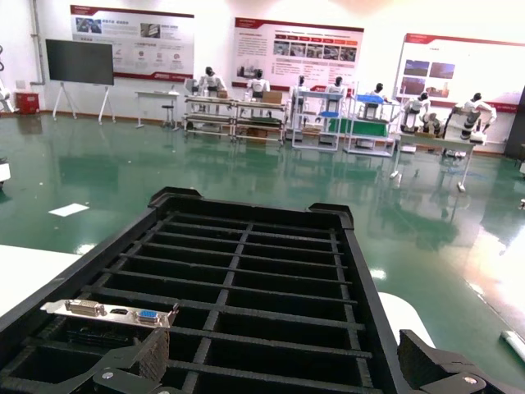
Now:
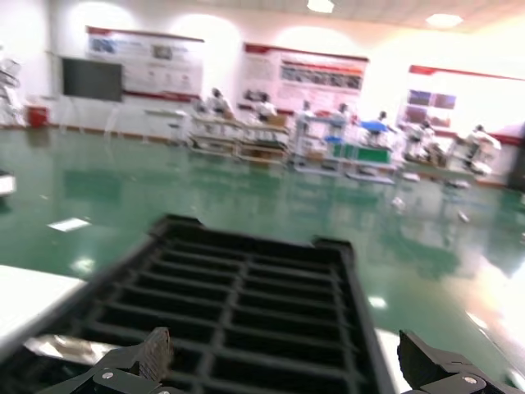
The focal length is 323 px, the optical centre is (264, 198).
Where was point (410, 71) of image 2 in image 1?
[407, 39]
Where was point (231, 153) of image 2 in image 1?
[227, 132]
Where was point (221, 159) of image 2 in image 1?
[217, 139]
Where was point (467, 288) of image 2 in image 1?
[465, 257]
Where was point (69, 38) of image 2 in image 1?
[54, 20]
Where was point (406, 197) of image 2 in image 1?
[404, 170]
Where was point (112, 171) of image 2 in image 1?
[108, 155]
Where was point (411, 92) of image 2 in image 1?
[408, 62]
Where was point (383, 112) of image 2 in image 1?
[380, 85]
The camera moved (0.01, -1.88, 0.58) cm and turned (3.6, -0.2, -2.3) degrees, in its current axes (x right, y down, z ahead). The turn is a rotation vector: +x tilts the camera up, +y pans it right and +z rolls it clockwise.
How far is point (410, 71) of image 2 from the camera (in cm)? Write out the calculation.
In image 1: (407, 39)
Lens distortion: small
With the camera's turn undone = (407, 39) rotated by (-3.6, 0.2, 2.3) degrees = (410, 69)
Disparity in y = 69 - 71 = -2 px, too small to triangulate
Depth by eye ≈ 595.4 cm
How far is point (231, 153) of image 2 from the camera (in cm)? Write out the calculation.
In image 1: (227, 132)
Lens distortion: small
With the camera's turn undone = (227, 132) rotated by (-3.6, 0.2, 2.3) degrees = (231, 152)
Disparity in y = 152 - 153 = -1 px, too small to triangulate
Depth by eye ≈ 637.6 cm
